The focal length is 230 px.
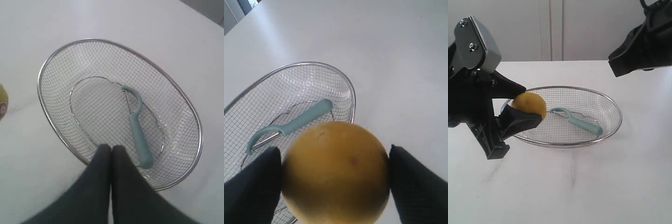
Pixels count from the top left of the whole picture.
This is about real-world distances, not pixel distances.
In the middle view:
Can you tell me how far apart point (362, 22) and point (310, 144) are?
1.624ft

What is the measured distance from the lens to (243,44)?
568mm

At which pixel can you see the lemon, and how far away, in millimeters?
[335, 173], 101 millimeters

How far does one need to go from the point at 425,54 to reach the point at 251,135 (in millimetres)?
363

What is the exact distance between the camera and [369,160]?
0.11 m

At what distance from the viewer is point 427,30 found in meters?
0.50

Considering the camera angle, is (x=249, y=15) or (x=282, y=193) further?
(x=249, y=15)

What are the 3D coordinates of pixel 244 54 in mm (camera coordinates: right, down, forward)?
(-218, -139, 544)

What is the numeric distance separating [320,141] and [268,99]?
32.9cm

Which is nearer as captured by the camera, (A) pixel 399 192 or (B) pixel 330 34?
(A) pixel 399 192

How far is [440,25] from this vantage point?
0.50 meters

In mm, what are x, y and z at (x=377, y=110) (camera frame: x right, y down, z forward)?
(73, -2, 400)

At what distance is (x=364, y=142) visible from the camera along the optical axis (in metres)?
0.11

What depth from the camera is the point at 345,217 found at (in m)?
0.10

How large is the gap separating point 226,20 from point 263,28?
488mm

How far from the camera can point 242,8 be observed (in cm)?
102.6

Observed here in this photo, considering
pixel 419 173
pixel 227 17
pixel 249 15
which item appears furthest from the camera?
pixel 227 17

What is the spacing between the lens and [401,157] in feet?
0.34
